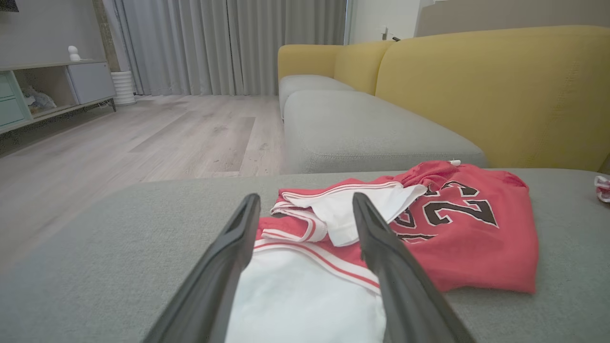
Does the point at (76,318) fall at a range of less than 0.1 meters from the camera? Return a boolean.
false

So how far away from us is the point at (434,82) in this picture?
~96.7 centimeters

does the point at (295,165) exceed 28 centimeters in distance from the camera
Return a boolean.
true

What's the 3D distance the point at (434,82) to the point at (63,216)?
~158.7 centimeters

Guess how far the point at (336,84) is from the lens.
~194.7 centimeters

